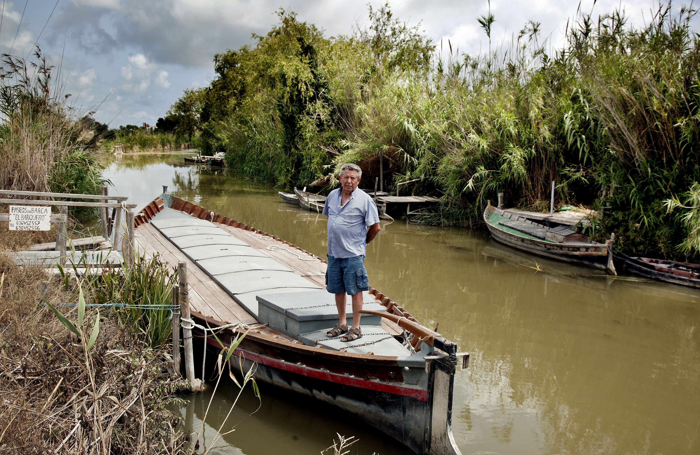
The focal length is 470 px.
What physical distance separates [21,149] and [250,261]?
5163mm

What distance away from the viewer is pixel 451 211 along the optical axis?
1596 centimetres

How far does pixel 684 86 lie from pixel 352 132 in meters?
13.3

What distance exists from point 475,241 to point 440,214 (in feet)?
9.79

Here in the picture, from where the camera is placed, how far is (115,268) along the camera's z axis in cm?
522

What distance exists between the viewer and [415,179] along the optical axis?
1741cm

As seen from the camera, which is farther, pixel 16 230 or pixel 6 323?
pixel 16 230

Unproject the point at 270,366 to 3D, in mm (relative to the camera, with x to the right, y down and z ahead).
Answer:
(-756, 1320, 4484)

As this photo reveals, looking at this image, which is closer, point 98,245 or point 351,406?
point 351,406

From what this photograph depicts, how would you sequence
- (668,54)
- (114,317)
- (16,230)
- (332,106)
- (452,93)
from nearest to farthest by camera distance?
(114,317) < (16,230) < (668,54) < (452,93) < (332,106)

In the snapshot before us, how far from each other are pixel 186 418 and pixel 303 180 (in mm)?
19637

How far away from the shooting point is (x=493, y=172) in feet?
47.3

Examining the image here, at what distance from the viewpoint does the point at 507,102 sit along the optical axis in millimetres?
14652

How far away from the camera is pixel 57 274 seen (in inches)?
198

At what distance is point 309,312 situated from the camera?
4480mm

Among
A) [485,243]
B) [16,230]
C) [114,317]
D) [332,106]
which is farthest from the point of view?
[332,106]

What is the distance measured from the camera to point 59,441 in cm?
263

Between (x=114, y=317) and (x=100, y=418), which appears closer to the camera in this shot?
(x=100, y=418)

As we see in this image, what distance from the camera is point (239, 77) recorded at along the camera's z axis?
125 feet

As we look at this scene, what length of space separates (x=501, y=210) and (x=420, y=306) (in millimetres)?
6891

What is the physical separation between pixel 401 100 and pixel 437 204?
4.09m

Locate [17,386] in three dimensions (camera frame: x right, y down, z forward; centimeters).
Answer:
(-202, 96, 285)

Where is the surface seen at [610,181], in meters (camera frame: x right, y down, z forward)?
(5.94, -1.04, 10.73)
